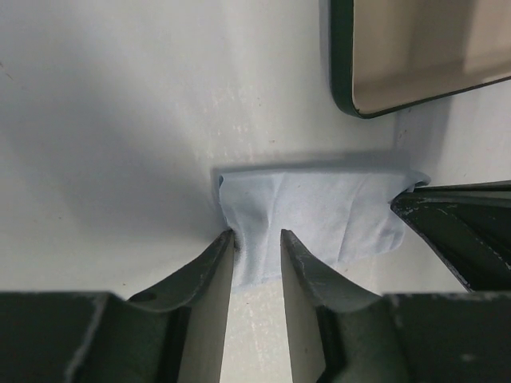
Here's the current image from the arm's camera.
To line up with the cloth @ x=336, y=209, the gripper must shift right.
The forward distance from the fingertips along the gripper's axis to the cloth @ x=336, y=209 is 0.023 m.
